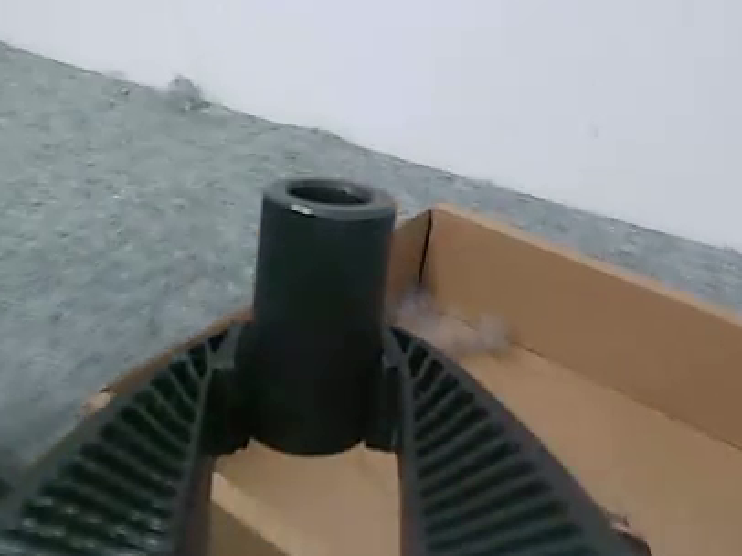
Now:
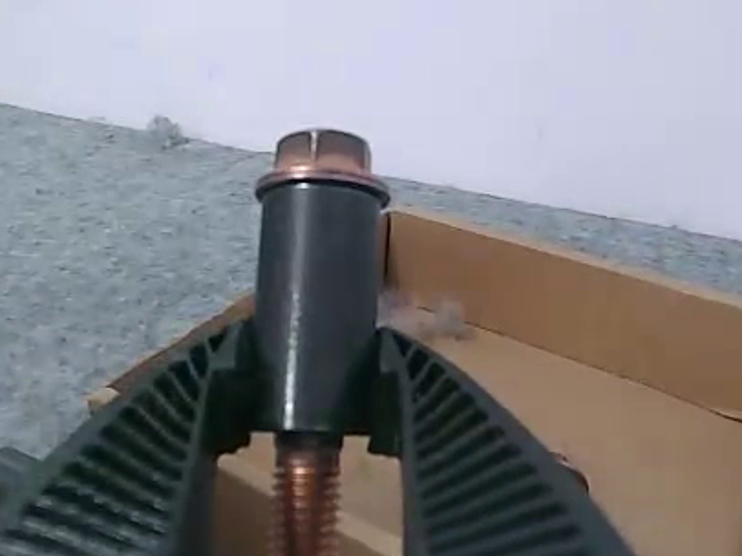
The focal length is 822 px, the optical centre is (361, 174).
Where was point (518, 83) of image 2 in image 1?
[574, 76]
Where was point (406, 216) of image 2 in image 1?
[446, 214]
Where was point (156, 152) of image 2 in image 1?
[174, 115]
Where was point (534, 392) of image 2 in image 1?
[582, 431]
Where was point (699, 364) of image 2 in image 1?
out of view
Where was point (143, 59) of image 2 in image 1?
[168, 14]
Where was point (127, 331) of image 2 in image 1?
[129, 314]
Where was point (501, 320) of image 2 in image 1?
[547, 343]
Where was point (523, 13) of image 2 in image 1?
[589, 1]
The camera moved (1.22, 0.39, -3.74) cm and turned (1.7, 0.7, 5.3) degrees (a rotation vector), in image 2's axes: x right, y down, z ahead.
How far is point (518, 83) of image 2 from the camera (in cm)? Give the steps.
Same point in image 1: (574, 76)
Lens distortion: small
With the camera's turn undone = (574, 76) rotated by (-1.7, -0.7, -5.3) degrees = (554, 82)
Parallax in x = 554 − 518 = 36 px
Pixels from centre = 554 − 361 = 193 px
Depth = (focal length × move right − pixels from centre × move ahead) ÷ parallax = (822 × 1.22 − 193 × (-3.74)) ÷ 36 = (1002.84 − (-721.82)) ÷ 36 = 1724.66 ÷ 36 = 47.9 cm
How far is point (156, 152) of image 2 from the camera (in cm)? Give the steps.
Same point in image 1: (174, 115)
Lens distortion: small
With the camera's turn undone = (174, 115) rotated by (-1.7, -0.7, -5.3) degrees = (160, 157)
Parallax in y = 157 − 152 = 5 px, too small to triangulate
Depth by eye ≈ 57.0 cm
